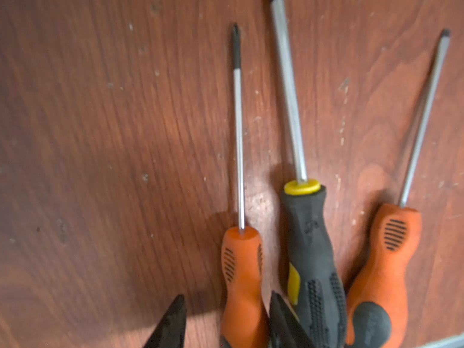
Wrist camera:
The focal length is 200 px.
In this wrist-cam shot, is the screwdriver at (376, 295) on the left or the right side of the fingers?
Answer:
right
